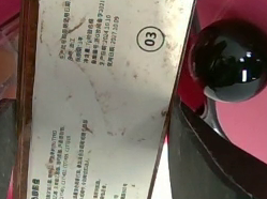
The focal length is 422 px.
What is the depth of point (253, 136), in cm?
19.7
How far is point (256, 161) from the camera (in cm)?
9.1
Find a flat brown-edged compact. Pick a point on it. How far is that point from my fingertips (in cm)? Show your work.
Where the fingertips would meet: at (91, 107), depth: about 14.9 cm
Flat brown-edged compact: at (104, 97), depth: about 13.6 cm
Ahead = object depth - fingertip depth = 13.6 - 14.9 = -1.3 cm
Right of the fingertips: about 0.5 cm
Down from the fingertips: about -0.5 cm
Straight-line distance = sqrt(ahead^2 + right^2 + down^2) = sqrt((-1.3)^2 + 0.5^2 + (-0.5)^2) = 1.5 cm
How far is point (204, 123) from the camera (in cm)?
11.9
